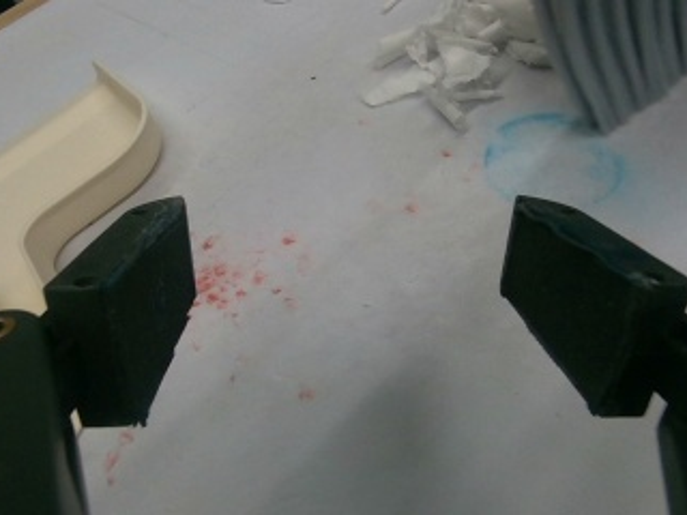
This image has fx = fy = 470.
1. So how far away from us is point <11, 277> in this picture?
18.4 centimetres.
2. Judging from the image, how far is point <681, 464> from point <559, 24>?
13.9 centimetres.
3. Depth to point <636, 179>, please.
15.9 centimetres.
4. Roughly how far is point <11, 277> from point <179, 153> in the actual scene?
8.7 centimetres.
5. How far off is point <681, 464> from whoever took this picture?
6.5 centimetres.
6. Estimate the distance between the camera and point <378, 481>.
12.0 centimetres.
